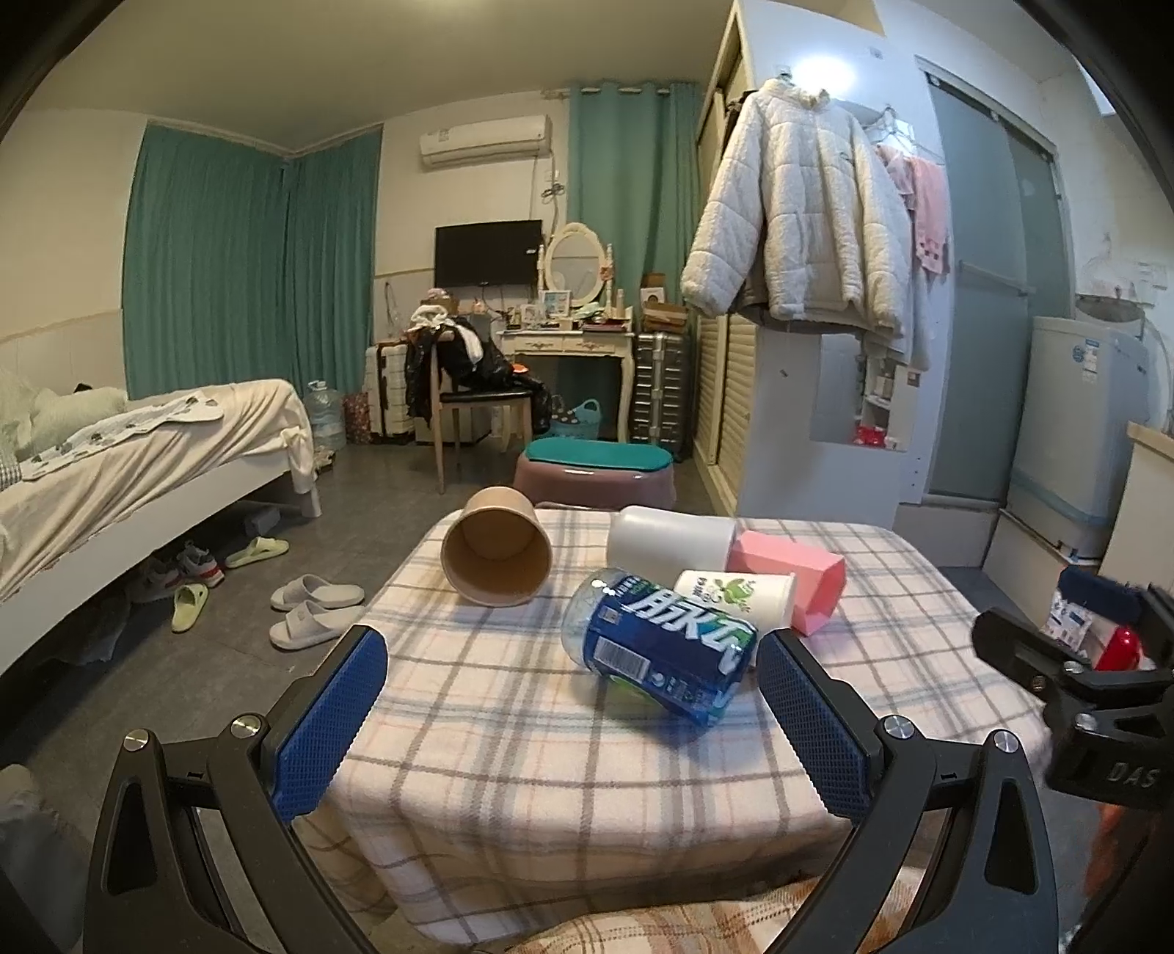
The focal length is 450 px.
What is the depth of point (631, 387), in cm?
238.8
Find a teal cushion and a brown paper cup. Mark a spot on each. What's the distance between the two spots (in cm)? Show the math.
Teal cushion: pixel (599, 455), depth ≈ 94.1 cm
Brown paper cup: pixel (497, 547), depth ≈ 42.5 cm
Offset in the image plane ≈ 19.2 cm
Depth offset = 94.1 − 42.5 = 51.6 cm
Distance = √(offset in the image plane² + depth offset²) = √(19.2² + 51.6²) = 55.1 cm
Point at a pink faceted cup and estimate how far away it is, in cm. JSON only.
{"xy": [816, 572], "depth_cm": 30.2}
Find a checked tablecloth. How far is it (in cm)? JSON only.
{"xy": [514, 734], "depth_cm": 24.0}
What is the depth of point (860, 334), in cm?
109.0
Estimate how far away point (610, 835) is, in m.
0.18
